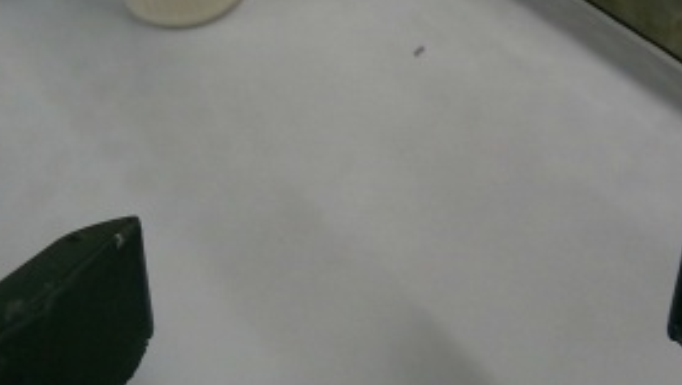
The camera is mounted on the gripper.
Give me the depth of the spot at (66, 74).
22.3 cm
What's the camera's distance to the spot at (356, 266)?
16.9 cm
What's the camera depth reading for the spot at (366, 45)?
22.1 cm
Based on this photo, what's the distance between the spot at (366, 45) and the spot at (66, 74)?
12.5 cm
What distance separates the spot at (461, 330) from the camera?
15.6 cm
I'd like to know the distance between the spot at (532, 247) and the spot at (461, 330).
3.7 cm
Give me the range from the camera to the spot at (556, 378).
14.7 cm
Checking: how far is the spot at (532, 247) from my camera right now?
16.8 cm
